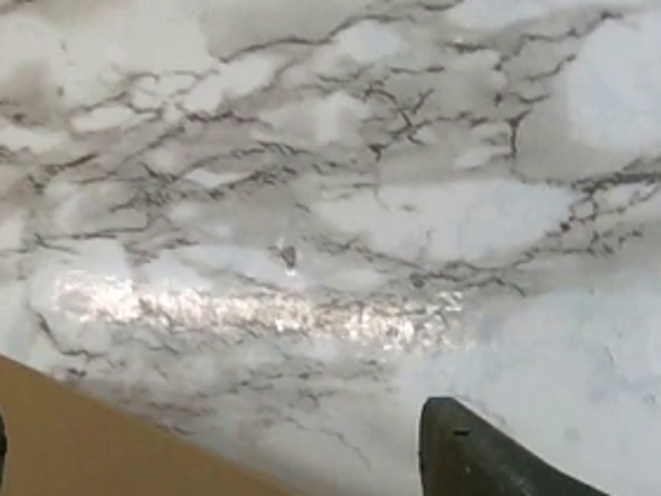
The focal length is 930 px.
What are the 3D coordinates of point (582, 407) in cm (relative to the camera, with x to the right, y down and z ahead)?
(7.0, 4.5, 26.2)

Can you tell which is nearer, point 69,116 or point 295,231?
point 295,231

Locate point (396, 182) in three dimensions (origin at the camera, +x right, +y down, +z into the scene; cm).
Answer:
(1.9, -2.0, 28.9)

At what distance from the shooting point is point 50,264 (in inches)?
12.47

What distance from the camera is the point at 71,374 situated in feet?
1.007

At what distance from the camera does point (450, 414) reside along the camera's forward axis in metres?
0.137

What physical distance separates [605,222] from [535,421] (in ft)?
0.197

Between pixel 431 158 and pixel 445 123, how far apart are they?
0.038 feet

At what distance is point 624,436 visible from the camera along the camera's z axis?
25.8 cm

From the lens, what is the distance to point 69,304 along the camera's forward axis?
1.023 ft

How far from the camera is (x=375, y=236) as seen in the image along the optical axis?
287 millimetres

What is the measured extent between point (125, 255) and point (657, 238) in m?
0.166

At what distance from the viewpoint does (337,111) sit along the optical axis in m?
0.298

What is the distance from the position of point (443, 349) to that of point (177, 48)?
0.137 m

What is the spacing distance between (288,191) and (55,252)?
0.087 meters

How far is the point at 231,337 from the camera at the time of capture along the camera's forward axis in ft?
0.964

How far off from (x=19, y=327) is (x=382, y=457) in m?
0.135

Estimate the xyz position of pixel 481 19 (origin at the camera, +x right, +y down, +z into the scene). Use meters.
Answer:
(0.045, -0.069, 0.291)

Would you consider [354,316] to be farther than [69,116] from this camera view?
No

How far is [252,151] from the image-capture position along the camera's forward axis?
303 millimetres

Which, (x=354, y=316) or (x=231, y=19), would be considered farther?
(x=231, y=19)
